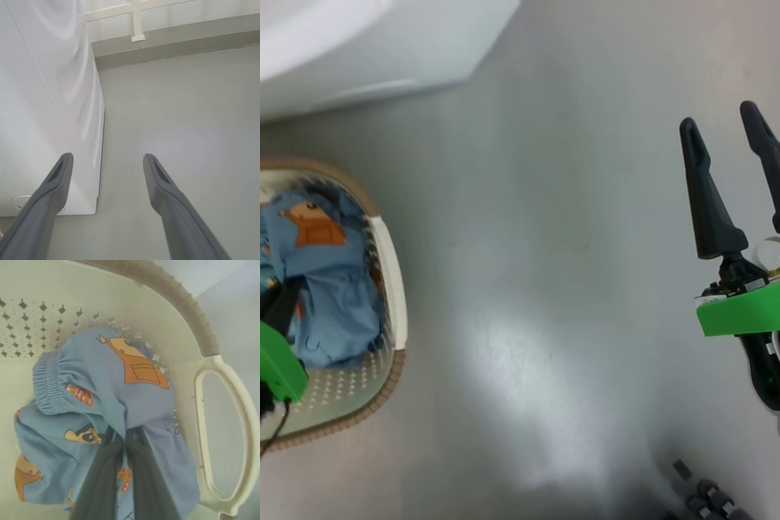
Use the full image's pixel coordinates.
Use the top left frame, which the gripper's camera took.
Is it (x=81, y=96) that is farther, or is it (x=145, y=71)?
(x=145, y=71)

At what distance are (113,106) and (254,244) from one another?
1.692ft

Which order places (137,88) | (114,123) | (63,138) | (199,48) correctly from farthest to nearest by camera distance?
1. (199,48)
2. (137,88)
3. (114,123)
4. (63,138)

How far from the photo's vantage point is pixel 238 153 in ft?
1.522

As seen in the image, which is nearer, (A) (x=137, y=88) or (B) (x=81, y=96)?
(B) (x=81, y=96)

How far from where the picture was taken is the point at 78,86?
12.98 inches

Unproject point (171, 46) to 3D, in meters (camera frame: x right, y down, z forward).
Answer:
(0.193, -0.388, 0.853)

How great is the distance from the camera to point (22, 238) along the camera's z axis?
0.165ft

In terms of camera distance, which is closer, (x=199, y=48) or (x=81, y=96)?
(x=81, y=96)

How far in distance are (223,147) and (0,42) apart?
0.503 m

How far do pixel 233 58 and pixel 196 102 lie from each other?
0.358m

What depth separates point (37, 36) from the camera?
0.188 meters

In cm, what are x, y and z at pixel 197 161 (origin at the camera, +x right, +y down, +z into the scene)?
(16.2, 7.7, 45.7)

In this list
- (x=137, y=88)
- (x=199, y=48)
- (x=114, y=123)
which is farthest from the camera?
(x=199, y=48)

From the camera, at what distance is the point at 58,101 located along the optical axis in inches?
9.18

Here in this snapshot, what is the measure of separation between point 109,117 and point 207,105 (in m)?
0.322

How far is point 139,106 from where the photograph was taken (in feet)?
2.119

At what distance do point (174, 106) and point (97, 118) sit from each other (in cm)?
28.2

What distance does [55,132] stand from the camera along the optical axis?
21.4 centimetres

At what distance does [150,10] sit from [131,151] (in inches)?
30.25

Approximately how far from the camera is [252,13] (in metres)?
0.959

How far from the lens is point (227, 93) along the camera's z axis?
0.639 m

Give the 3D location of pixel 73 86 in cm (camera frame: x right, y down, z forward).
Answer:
(-10.0, -7.7, 29.8)
